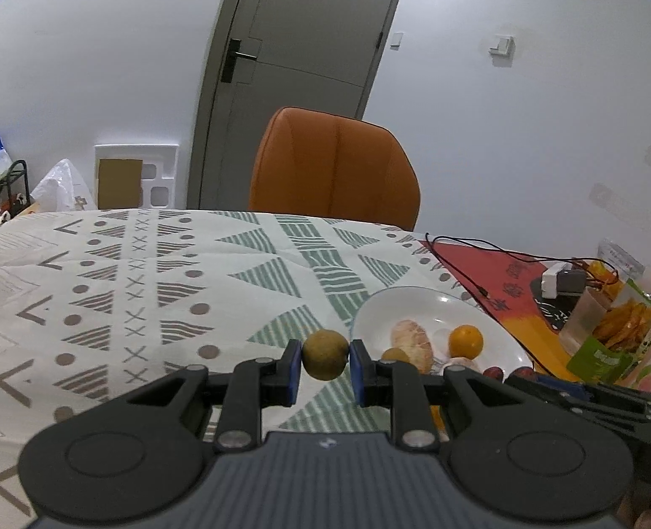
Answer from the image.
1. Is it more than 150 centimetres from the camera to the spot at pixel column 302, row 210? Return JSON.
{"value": false}
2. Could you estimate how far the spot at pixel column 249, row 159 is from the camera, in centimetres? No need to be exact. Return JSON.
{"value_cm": 157}
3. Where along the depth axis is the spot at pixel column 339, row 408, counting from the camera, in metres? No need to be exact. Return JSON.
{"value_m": 0.22}
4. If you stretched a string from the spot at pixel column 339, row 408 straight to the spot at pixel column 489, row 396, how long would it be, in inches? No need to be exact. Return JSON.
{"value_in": 7}
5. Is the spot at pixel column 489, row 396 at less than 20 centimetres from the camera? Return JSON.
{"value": true}
